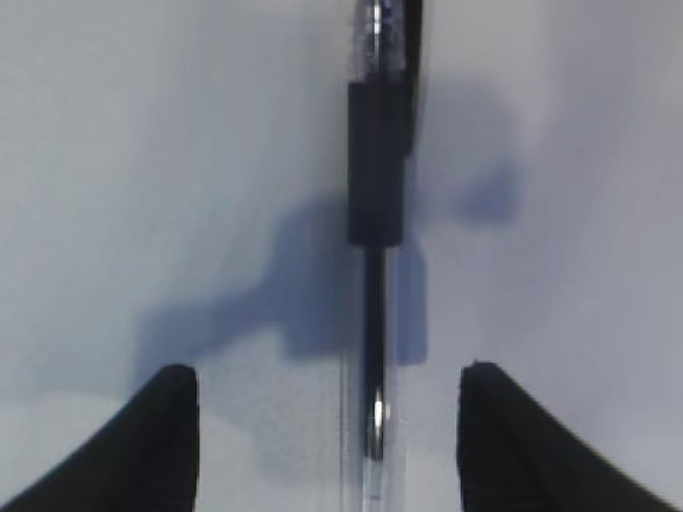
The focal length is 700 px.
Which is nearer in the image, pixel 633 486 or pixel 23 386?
pixel 633 486

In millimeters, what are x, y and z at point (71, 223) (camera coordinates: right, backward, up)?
(-48, -125, 6)

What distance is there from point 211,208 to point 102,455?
2.09 inches

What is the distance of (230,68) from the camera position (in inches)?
4.90

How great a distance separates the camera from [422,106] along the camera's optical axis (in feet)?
0.433

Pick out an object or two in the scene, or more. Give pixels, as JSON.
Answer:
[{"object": "clear-barrelled pen", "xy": [375, 195]}]

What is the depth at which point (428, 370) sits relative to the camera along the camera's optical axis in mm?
143

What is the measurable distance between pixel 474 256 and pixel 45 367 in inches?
3.29

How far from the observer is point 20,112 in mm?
119

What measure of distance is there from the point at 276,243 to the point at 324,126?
0.024 meters

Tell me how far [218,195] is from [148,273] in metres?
0.019

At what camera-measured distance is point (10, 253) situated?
124 millimetres

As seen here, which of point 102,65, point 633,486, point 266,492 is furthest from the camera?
point 266,492

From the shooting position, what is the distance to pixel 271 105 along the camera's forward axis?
12.7 centimetres

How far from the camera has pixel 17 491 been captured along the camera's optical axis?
0.133 m

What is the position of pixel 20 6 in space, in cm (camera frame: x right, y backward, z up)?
(-5.4, -11.6, 4.2)

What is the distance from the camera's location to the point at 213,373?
0.443ft
